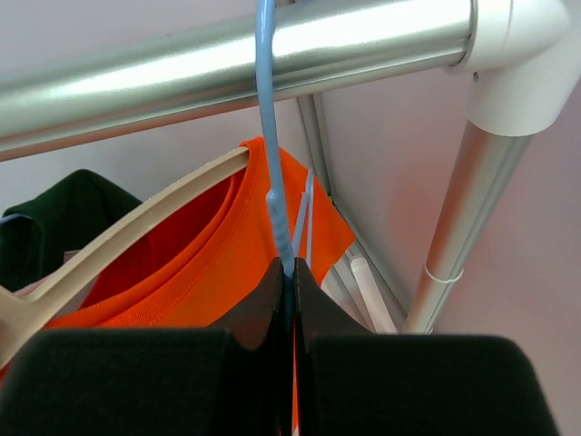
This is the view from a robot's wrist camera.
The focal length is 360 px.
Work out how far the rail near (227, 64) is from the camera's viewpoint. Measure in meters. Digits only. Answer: 0.078
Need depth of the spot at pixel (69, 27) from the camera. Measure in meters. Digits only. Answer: 0.348
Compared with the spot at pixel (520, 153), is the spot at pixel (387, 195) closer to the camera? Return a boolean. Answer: false
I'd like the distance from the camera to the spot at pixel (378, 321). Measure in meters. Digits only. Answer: 0.554
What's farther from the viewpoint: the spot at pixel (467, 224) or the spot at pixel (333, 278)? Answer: spot at pixel (333, 278)
